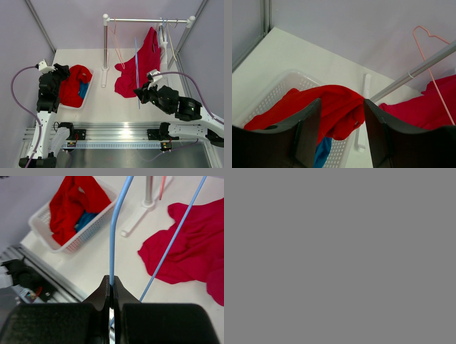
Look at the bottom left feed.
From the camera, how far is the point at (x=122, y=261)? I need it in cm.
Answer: about 52.7 cm
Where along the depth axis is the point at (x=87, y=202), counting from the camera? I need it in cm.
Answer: about 51.2 cm
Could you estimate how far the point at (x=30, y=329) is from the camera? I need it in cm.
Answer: about 3.0 cm
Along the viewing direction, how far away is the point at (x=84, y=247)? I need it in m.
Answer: about 0.593 m
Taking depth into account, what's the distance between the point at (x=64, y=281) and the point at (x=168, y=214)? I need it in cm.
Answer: about 50.6 cm
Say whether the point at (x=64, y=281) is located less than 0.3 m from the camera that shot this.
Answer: no
